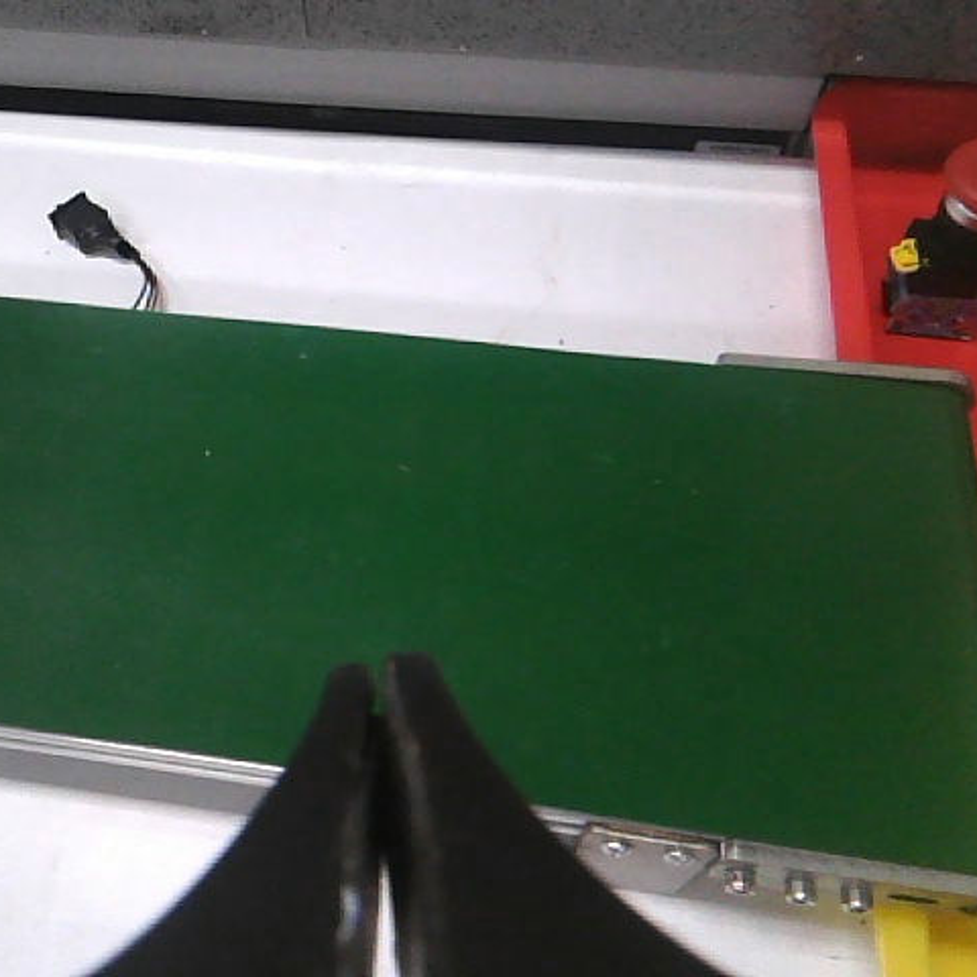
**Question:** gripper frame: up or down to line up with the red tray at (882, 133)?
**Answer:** up

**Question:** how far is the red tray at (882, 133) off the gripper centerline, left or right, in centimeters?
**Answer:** right: 22.0 centimeters

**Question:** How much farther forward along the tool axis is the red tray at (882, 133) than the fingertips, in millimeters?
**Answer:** ~358 millimeters

